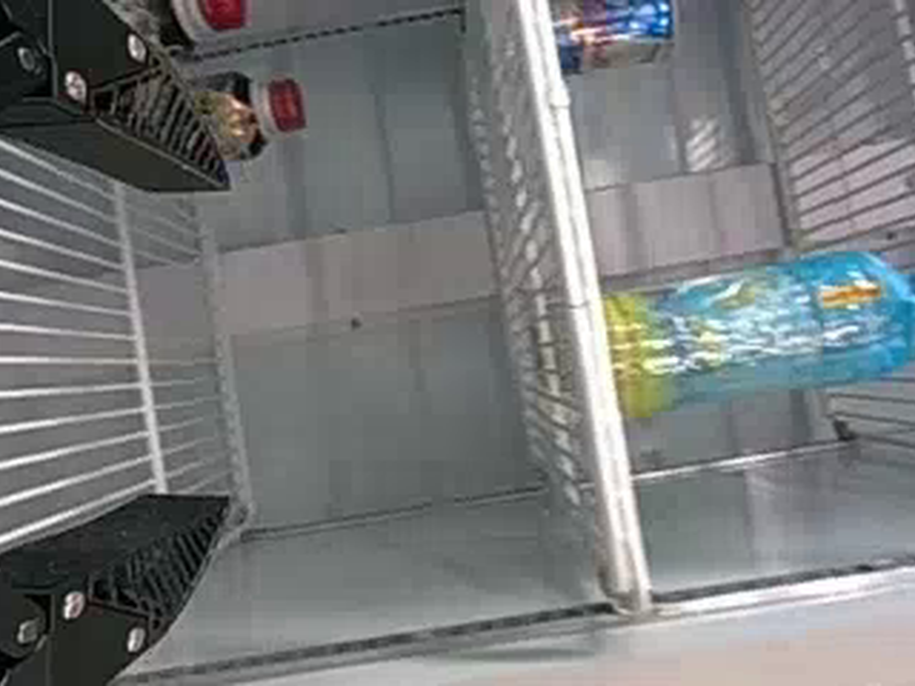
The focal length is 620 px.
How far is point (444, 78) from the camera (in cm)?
62.5
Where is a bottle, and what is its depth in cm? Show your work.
Location: (816, 321)
Edge pixels: (791, 263), (811, 387)
Size in pixels = √((811 − 791)² + (387 − 263)²) = 126 px
True size ≈ 6.3 cm
Distance from the camera = focal length × true size ÷ size in pixels = 620 × 6.3 ÷ 126 = 31.0 cm
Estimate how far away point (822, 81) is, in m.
0.559
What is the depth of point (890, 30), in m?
0.506
